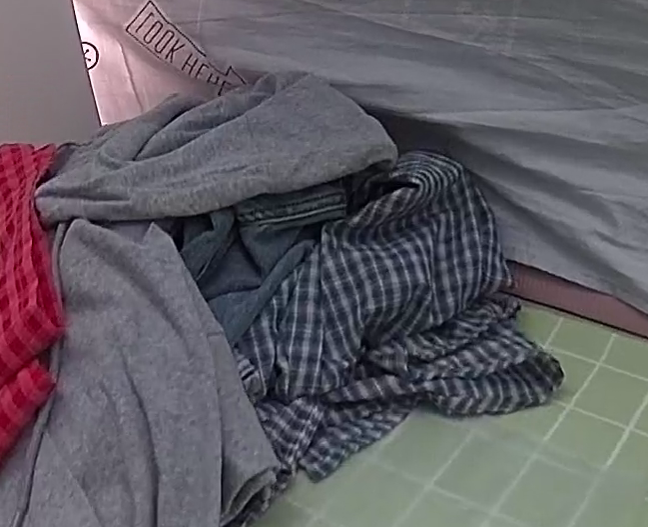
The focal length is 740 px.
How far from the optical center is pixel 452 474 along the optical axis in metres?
0.37

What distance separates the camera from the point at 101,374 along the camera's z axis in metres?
0.36

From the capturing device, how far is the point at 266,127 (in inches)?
19.14

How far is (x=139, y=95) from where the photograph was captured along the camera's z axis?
660mm

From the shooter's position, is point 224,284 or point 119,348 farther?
point 224,284

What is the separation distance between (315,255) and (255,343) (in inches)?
2.78

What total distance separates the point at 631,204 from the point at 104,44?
475 millimetres

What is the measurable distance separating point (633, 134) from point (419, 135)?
14.8 centimetres

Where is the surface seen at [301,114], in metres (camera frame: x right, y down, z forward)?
(-0.018, -0.100, 0.494)

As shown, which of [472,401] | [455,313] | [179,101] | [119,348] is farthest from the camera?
[179,101]

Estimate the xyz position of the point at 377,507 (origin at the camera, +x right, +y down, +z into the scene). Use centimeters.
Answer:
(2.6, 12.3, 36.2)

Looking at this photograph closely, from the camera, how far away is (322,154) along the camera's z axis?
1.519 feet

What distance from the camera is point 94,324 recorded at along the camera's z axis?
1.236 ft

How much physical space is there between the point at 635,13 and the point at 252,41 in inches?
11.53

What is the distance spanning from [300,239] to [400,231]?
0.217 feet

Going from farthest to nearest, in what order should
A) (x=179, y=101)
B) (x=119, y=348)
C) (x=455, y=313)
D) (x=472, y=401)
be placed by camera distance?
(x=179, y=101) → (x=455, y=313) → (x=472, y=401) → (x=119, y=348)

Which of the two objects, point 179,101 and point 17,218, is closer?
point 17,218

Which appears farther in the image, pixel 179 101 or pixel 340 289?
pixel 179 101

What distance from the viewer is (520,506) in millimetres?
348

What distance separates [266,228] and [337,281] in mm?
55

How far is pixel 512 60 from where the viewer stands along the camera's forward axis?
1.499 feet

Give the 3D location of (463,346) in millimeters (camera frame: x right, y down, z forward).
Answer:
(84, 50, 438)

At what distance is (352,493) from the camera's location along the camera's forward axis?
1.226ft
